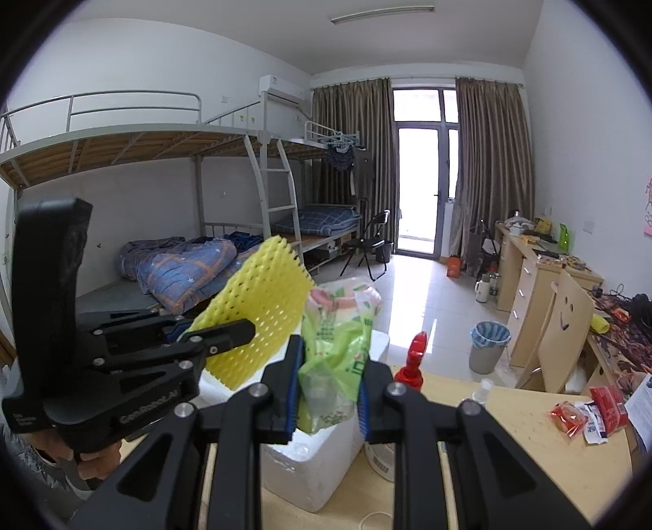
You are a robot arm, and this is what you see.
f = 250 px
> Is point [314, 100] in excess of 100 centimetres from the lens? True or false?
True
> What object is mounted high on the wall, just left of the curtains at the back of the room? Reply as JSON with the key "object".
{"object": "air conditioner"}
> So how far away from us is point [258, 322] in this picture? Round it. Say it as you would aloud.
Seventeen centimetres
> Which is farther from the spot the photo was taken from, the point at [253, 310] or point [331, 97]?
Point [331, 97]
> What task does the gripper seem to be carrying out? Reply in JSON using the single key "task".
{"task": "holding a green and clear plastic package over a white box, either putting it in or taking it out"}
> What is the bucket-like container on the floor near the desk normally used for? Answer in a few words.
Holding trash
